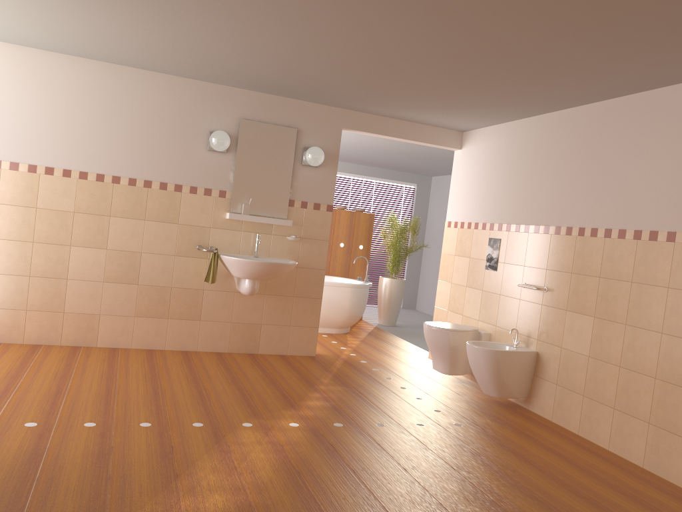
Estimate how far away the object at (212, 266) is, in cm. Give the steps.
Endpoints: (217, 248), (208, 283)
True size ≈ 30.0 cm
Size in pixels = √((217 - 208)² + (283 - 248)²) = 36 px
Focal length ≈ 590 px
Distance = focal length × true size / size in pixels = 590 × 30.0 / 36 = 491.7 cm
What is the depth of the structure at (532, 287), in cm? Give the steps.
Endpoints: (517, 284), (547, 289)
True size ≈ 23.0 cm
Size in pixels = √((547 - 517)² + (289 - 284)²) = 30 px
Distance = focal length × true size / size in pixels = 590 × 23.0 / 30 = 452.3 cm
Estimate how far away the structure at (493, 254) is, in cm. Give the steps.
Endpoints: (494, 238), (490, 269)
True size ≈ 27.4 cm
Size in pixels = √((494 - 490)² + (269 - 238)²) = 31 px
Distance = focal length × true size / size in pixels = 590 × 27.4 / 31 = 521.5 cm
